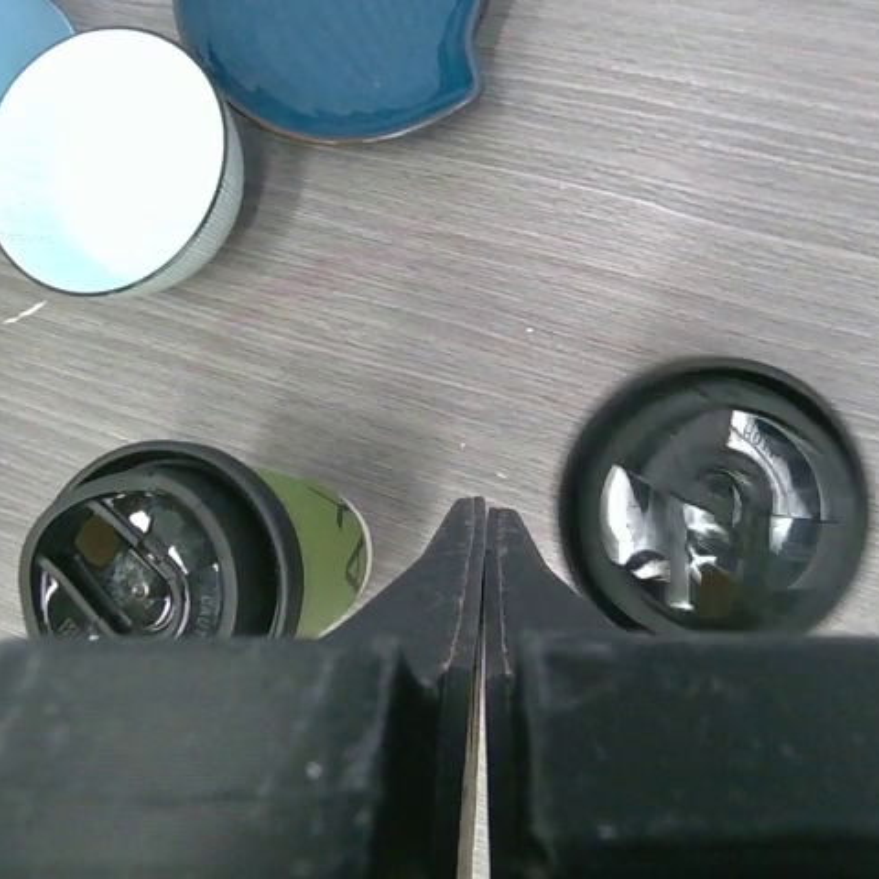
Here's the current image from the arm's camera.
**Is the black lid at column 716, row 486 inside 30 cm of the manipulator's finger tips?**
yes

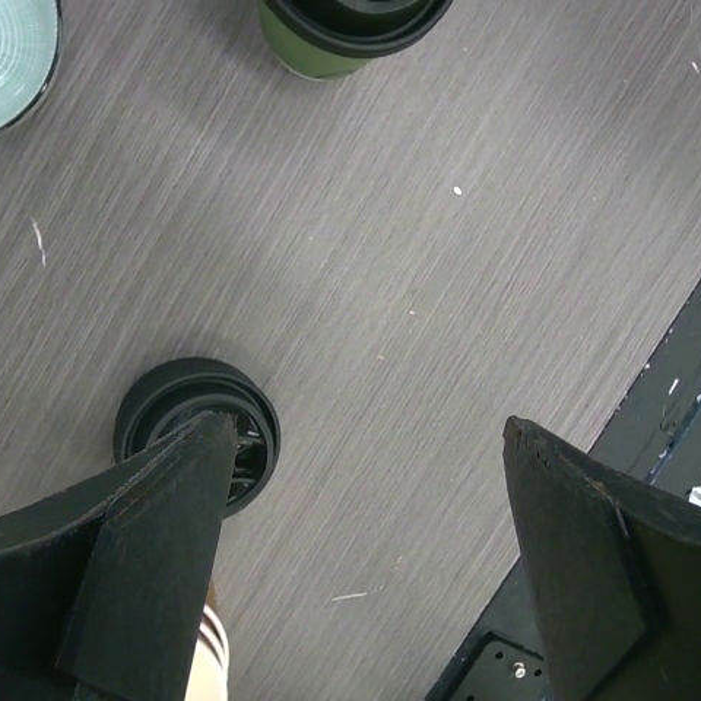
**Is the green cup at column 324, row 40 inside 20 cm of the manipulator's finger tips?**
yes

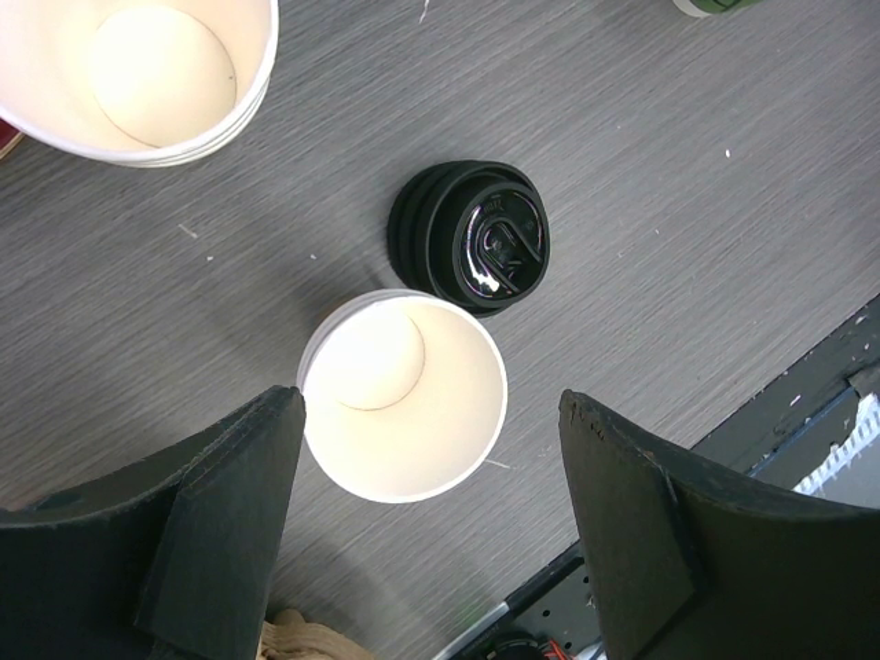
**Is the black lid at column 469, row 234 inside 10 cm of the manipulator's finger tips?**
no

